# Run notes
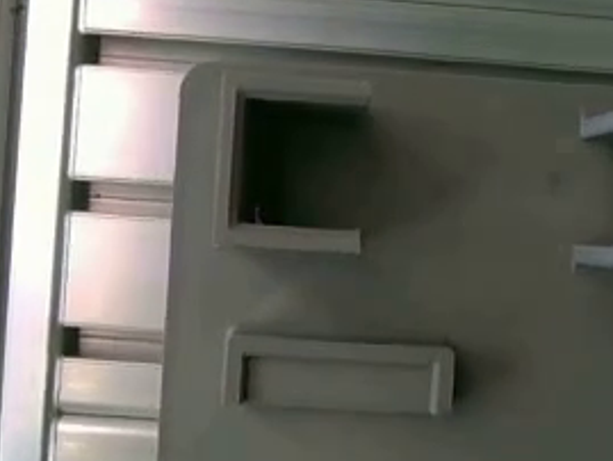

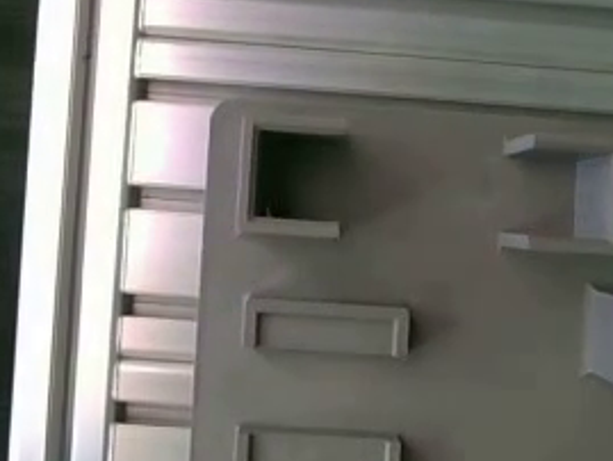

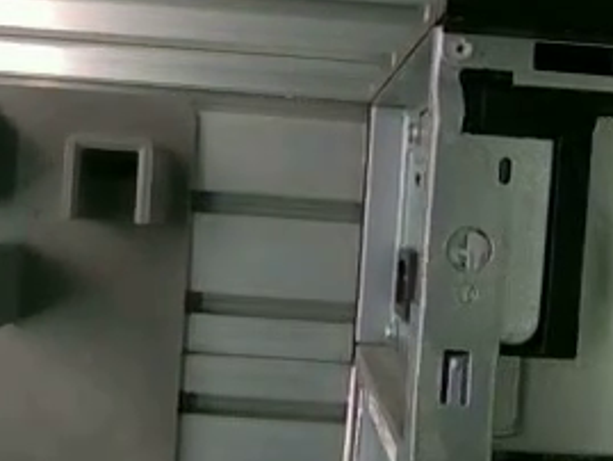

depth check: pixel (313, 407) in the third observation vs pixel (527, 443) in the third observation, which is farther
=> Pixel (313, 407) in the third observation.
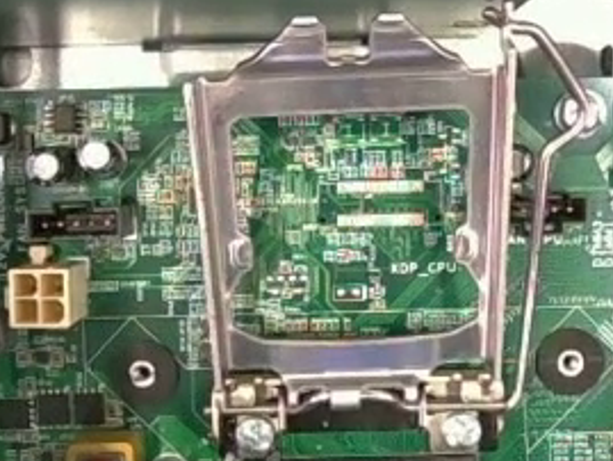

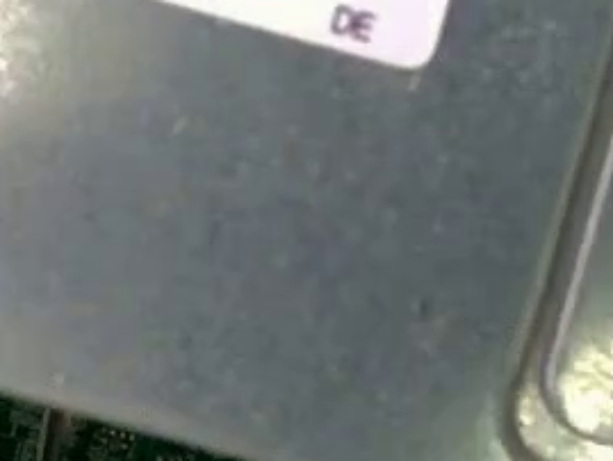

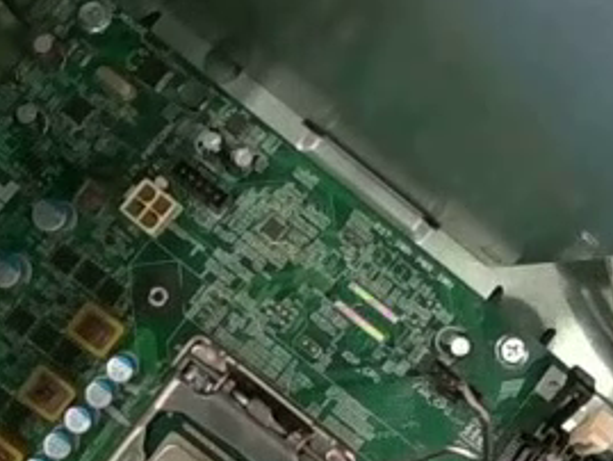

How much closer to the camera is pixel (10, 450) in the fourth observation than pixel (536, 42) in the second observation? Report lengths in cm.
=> 17.4 cm.
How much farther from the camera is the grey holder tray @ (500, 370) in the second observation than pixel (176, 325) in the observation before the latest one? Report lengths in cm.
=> 28.8 cm.
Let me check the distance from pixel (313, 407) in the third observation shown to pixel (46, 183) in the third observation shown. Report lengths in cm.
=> 13.6 cm.
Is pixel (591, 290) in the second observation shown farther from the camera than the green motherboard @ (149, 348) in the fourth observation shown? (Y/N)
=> Y.
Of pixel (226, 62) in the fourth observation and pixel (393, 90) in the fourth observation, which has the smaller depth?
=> Pixel (393, 90) in the fourth observation.
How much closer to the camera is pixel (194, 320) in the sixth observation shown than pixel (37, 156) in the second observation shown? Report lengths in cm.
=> 10.8 cm.
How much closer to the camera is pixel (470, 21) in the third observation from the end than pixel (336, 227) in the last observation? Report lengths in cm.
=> 7.9 cm.
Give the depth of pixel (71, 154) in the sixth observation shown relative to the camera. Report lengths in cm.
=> 22.2 cm.
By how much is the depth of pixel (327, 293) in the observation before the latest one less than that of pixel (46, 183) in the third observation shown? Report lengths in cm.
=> 30.6 cm.
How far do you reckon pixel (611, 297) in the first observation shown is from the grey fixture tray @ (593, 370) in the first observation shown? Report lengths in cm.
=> 2.0 cm.
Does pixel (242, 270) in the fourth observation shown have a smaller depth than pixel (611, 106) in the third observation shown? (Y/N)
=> Y.
